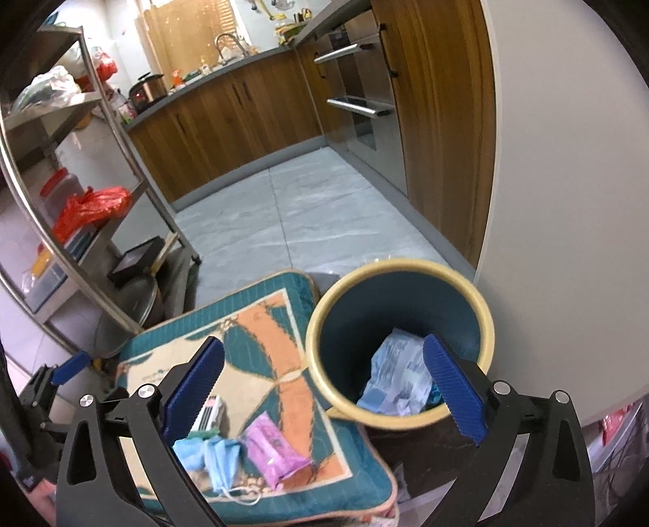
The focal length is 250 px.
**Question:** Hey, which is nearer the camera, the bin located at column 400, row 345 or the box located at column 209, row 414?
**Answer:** The box.

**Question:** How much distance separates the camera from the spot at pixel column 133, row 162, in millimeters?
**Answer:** ~649 millimeters.

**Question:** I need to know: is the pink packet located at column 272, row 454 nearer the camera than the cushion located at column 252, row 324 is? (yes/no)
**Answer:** Yes.

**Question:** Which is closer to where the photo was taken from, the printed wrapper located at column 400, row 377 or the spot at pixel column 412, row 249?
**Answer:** The printed wrapper located at column 400, row 377.

